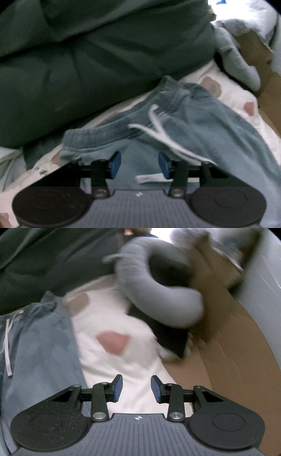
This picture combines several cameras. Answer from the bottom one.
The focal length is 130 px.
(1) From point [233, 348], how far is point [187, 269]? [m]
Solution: 0.270
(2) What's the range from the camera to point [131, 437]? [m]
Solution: 0.042
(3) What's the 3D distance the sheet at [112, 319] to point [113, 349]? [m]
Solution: 0.071
